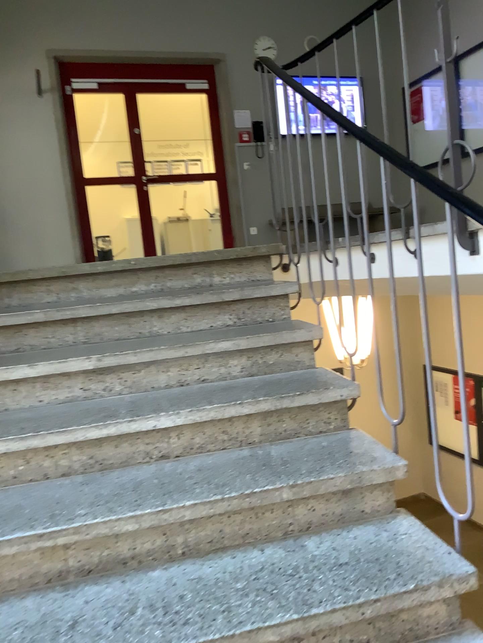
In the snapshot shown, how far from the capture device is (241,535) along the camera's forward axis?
1.47 meters

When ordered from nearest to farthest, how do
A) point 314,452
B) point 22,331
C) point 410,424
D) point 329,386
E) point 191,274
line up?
point 410,424
point 314,452
point 329,386
point 22,331
point 191,274

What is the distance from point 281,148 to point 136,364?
46.8 inches

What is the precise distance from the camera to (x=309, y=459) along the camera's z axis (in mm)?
1598

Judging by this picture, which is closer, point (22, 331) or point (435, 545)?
point (435, 545)

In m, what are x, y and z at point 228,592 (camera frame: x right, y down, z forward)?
(-0.03, 0.65, 1.25)

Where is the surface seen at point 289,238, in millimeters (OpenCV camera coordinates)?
(233, -361, 2549)

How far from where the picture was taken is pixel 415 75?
6.78 feet

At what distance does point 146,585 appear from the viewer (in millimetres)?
1317

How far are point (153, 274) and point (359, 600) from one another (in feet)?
5.62

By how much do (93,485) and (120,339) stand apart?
2.24 feet

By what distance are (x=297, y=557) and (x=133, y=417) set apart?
65cm

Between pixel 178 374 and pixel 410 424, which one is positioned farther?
pixel 178 374

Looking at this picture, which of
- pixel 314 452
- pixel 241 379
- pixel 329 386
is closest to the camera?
pixel 314 452

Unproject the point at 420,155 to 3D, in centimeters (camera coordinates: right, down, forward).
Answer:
(69, -61, 206)

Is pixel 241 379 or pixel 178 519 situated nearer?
pixel 178 519

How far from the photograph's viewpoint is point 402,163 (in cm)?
161

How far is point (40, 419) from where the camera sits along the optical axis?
168 cm

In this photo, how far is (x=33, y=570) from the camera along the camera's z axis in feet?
4.47

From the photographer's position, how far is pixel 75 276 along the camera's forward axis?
2.49 m

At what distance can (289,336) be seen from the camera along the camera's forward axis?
2.06 m

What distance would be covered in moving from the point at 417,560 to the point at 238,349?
96cm

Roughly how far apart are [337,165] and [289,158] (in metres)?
0.28
